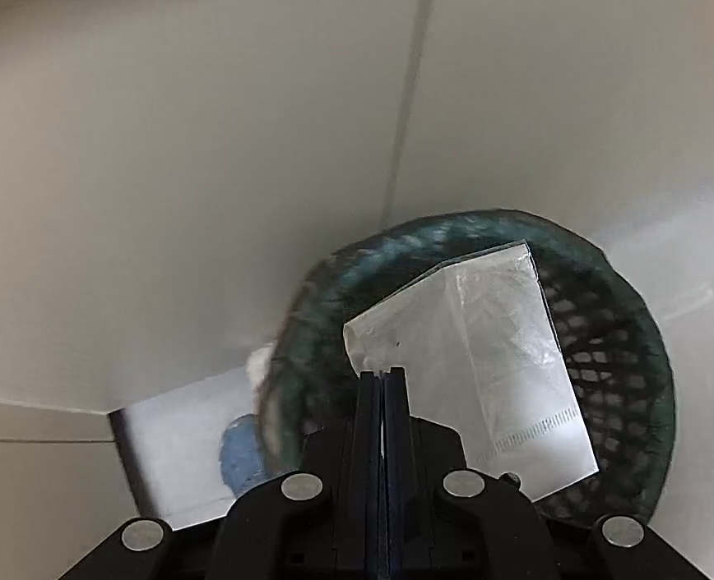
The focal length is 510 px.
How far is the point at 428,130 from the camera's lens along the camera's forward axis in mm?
269

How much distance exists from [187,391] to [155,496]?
0.614 feet

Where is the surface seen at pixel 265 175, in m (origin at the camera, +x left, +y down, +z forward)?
(0.048, -0.059, 0.255)

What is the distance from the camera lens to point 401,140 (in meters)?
0.269

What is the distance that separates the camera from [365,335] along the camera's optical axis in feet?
0.444

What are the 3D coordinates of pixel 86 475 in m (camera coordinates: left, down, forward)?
(0.359, 0.247, 0.572)

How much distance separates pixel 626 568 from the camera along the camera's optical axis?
0.182ft

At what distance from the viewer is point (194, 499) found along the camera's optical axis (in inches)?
29.04

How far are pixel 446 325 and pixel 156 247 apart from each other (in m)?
0.207

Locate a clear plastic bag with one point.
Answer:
[482,363]

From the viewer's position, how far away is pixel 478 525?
0.068 metres

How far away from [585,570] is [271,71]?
0.187m

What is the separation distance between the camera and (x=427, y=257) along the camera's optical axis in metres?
0.351

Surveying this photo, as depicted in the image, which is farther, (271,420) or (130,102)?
(271,420)

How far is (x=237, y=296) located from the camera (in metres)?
0.415

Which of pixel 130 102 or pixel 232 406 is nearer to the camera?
pixel 130 102

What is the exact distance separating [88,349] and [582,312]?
420 mm

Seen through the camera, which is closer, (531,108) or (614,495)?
(531,108)
